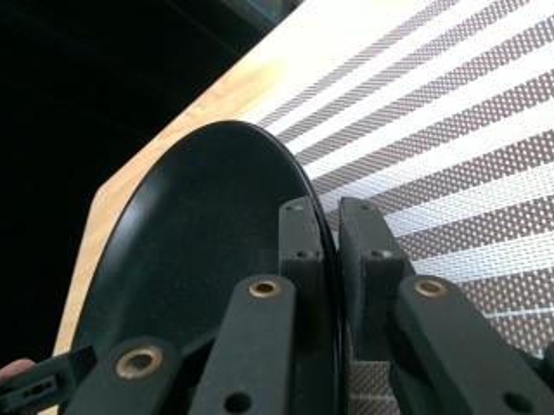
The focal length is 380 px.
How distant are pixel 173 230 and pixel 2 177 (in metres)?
1.067

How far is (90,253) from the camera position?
0.489m

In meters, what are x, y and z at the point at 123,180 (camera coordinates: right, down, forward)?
(-0.191, -0.034, 0.480)

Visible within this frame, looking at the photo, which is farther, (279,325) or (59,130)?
(59,130)

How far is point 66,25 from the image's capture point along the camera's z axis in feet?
3.491

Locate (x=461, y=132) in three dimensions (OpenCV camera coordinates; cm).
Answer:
(7.4, -3.0, 14.6)

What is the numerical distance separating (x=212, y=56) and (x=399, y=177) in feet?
3.784

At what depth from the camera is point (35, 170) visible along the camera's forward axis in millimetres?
1108

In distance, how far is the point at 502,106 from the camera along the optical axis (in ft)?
0.446

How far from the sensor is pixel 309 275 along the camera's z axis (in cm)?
7.7

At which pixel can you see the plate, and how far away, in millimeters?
[198, 234], 214 millimeters

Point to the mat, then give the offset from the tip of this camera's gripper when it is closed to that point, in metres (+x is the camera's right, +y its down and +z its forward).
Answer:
(535, 156), offset (0.073, -0.024, 0.010)

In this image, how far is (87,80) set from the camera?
1.197 meters

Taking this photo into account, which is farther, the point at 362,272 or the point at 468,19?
the point at 468,19

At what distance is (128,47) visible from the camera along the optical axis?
3.745ft

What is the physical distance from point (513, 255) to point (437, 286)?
0.069 m

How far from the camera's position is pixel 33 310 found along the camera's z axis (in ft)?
3.451

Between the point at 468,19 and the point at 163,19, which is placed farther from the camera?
the point at 163,19

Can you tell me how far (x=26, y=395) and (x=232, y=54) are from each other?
1.146 metres
